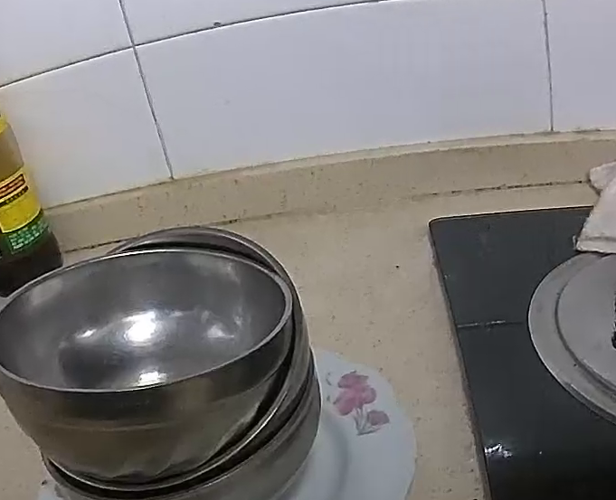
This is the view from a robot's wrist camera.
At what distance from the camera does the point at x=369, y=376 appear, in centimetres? 31.5 centimetres
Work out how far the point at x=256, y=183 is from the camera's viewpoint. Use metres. 0.564 metres
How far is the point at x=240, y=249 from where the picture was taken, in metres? 0.275 metres
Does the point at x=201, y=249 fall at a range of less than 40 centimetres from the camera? yes
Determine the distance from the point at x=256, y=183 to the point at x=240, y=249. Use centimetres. 29.5 centimetres
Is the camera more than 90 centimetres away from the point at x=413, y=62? no
